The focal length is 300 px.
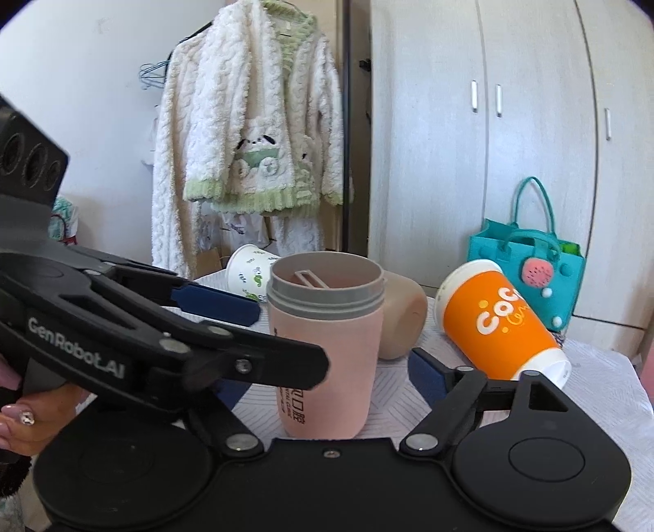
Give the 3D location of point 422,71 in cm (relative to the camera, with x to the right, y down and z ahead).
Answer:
(26.9, -63.4, 71.2)

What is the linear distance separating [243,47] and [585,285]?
1141 mm

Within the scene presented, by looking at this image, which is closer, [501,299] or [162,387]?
[162,387]

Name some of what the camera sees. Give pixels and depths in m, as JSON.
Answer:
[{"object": "orange cup", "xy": [499, 323], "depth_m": 0.217}]

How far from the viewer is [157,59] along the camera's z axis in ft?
3.19

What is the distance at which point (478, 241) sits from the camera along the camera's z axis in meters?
0.64

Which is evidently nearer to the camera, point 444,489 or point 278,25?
point 444,489

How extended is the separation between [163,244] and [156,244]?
0.098 feet

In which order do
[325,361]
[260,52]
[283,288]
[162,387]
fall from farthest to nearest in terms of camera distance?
[260,52] → [283,288] → [325,361] → [162,387]

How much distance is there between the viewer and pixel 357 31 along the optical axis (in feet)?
2.99

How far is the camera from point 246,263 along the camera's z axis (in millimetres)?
355

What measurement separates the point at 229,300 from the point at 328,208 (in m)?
0.95

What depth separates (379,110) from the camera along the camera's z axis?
81.5 centimetres

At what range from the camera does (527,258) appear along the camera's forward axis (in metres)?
0.59

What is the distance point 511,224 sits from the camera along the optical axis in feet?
2.35

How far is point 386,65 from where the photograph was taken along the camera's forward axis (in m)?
0.75

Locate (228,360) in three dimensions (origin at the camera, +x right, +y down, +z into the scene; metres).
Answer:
(-0.031, 0.023, 0.087)
